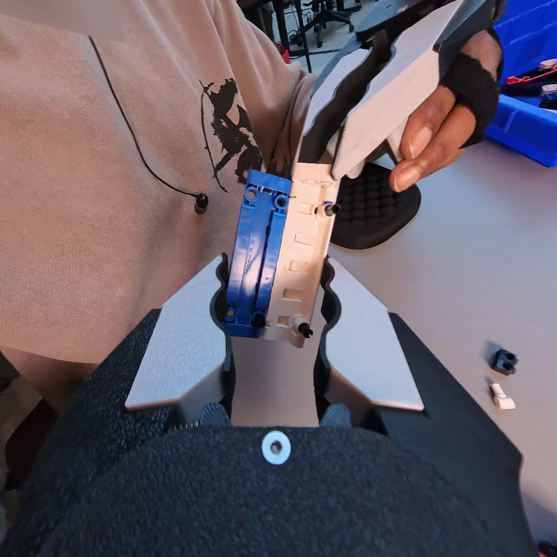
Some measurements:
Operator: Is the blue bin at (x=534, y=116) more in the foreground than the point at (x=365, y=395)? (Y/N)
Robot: N
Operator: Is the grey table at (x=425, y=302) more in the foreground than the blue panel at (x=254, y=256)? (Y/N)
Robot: N
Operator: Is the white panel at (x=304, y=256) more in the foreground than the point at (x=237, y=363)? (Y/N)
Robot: Y
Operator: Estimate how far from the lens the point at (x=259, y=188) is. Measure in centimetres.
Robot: 12.3 centimetres
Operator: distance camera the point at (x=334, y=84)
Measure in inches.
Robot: 5.6 inches
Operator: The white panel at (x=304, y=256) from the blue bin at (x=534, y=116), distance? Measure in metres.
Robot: 0.317 metres
